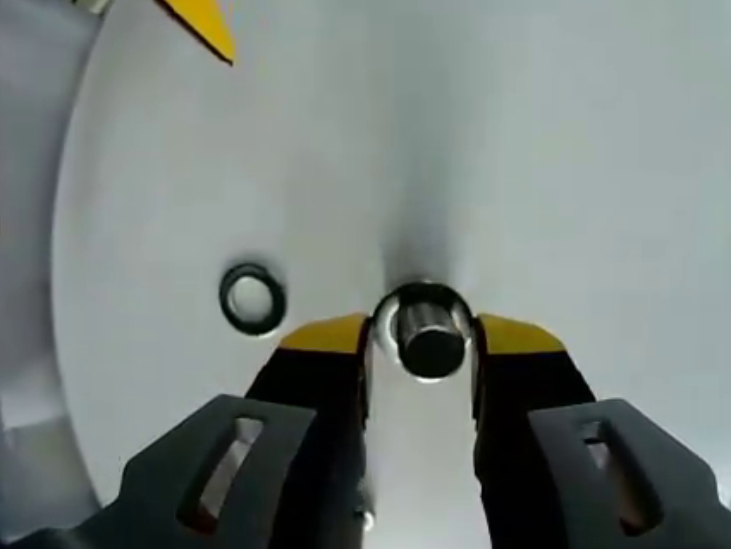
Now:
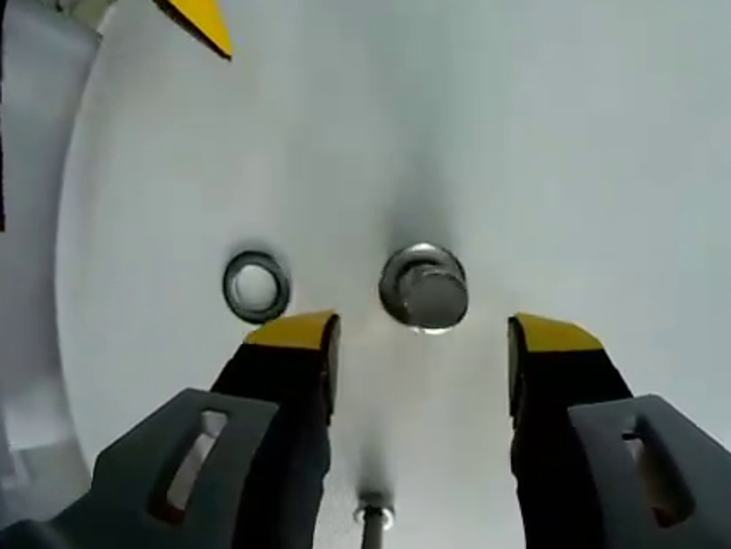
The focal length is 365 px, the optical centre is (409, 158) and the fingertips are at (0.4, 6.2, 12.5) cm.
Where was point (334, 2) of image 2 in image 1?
[347, 3]
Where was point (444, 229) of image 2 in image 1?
[444, 249]
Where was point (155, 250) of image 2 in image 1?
[149, 256]
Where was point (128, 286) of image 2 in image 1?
[121, 290]
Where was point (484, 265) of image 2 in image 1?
[479, 284]
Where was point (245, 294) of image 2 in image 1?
[242, 306]
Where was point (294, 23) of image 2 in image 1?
[304, 23]
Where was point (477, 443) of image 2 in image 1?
[451, 449]
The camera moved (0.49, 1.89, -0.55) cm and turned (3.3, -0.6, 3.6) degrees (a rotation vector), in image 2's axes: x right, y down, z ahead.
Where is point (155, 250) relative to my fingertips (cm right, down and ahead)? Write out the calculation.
Same point in image 1: (149, 256)
Lens distortion: too large to triangulate
Estimated depth: about 16.0 cm
Right of the camera: about -13.9 cm
Down from the camera: about 5.0 cm
From the fingertips = (right, down, depth) - fingertips = (-13.9, 5.0, 16.0) - (0.4, 6.2, 12.5) = (-14.3, -1.2, 3.5) cm
If I closed now, would that point be between the fingertips? no
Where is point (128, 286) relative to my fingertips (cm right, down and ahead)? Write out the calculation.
Same point in image 1: (121, 290)
Lens distortion: too large to triangulate
Estimated depth: about 15.3 cm
Right of the camera: about -16.1 cm
Down from the camera: about 7.3 cm
From the fingertips = (right, down, depth) - fingertips = (-16.1, 7.3, 15.3) - (0.4, 6.2, 12.5) = (-16.5, 1.1, 2.8) cm
If I closed now, would that point be between the fingertips? no
